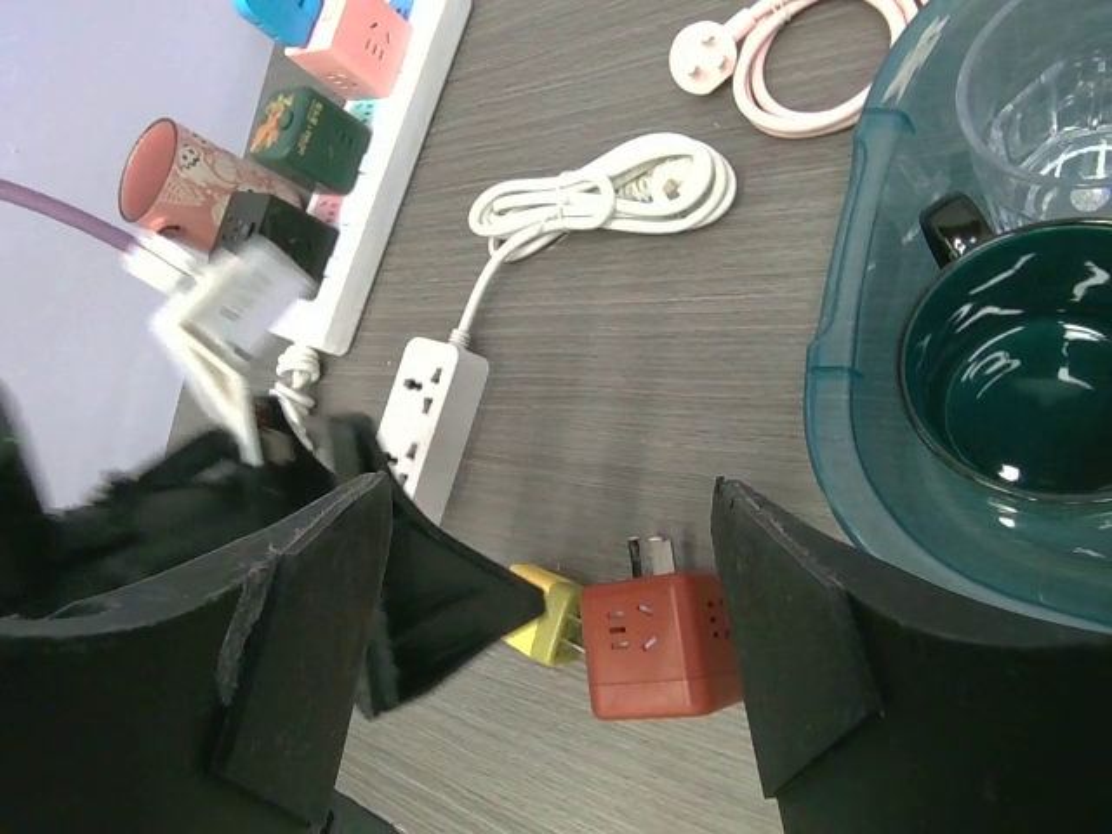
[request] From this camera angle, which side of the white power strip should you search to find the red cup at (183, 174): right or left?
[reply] left
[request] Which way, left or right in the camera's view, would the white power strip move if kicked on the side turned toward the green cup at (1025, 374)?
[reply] left
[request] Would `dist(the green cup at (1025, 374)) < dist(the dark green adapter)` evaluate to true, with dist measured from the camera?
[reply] yes
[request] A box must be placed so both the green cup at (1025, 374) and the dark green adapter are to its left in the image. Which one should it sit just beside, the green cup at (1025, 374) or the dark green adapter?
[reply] the green cup
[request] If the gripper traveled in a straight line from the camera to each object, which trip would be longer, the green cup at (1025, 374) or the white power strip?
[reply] the white power strip
